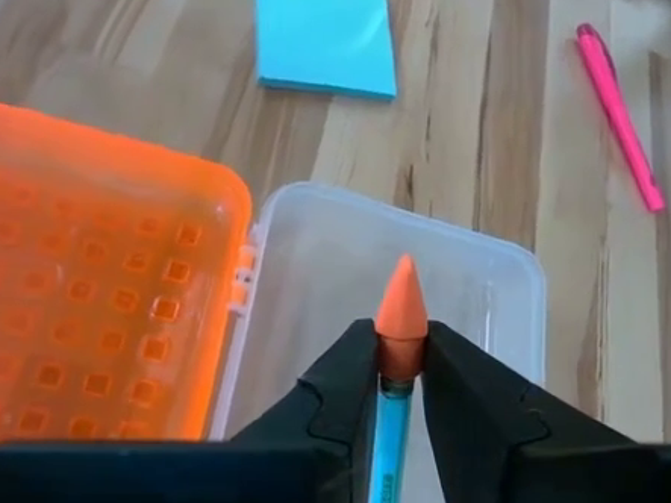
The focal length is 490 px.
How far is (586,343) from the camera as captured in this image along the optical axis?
264 millimetres

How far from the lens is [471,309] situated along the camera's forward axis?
0.819 feet

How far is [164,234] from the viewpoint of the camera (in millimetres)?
224

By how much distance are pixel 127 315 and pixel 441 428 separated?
0.162 m

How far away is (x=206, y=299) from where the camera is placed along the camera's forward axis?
0.220 metres

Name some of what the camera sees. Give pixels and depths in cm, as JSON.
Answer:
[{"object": "green pencil", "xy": [390, 391], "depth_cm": 10.0}]

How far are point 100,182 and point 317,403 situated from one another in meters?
0.185

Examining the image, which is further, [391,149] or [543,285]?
[391,149]

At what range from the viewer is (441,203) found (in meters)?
0.270

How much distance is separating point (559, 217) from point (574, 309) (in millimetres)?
57

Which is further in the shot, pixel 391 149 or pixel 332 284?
pixel 391 149

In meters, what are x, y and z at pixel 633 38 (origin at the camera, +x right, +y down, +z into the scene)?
(0.229, -0.163, 0.363)

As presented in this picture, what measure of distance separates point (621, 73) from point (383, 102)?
197 millimetres

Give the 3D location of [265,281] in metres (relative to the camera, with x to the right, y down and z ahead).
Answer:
(-0.032, 0.014, 0.227)

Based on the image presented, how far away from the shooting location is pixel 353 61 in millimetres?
279

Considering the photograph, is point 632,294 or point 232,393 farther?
point 632,294

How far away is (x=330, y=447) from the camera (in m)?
0.056

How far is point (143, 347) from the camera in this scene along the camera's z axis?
207mm
